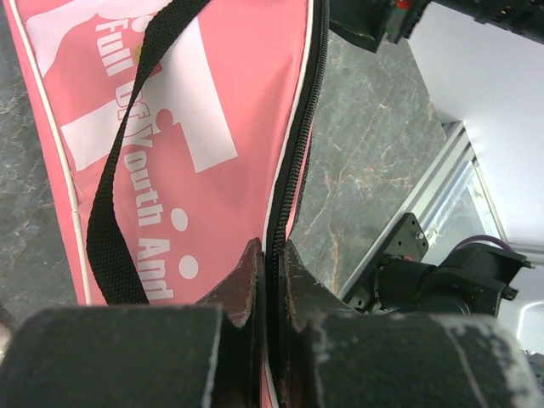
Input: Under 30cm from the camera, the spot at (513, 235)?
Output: No.
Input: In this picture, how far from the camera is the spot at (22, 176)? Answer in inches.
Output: Around 8.5in.
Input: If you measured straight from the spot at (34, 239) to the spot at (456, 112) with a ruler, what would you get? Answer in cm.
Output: 58.3cm
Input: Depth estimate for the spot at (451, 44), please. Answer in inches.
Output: Estimated at 18.4in.
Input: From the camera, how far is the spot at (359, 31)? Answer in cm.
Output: It's 23.5cm away.
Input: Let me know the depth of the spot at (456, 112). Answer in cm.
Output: It's 53.9cm away.
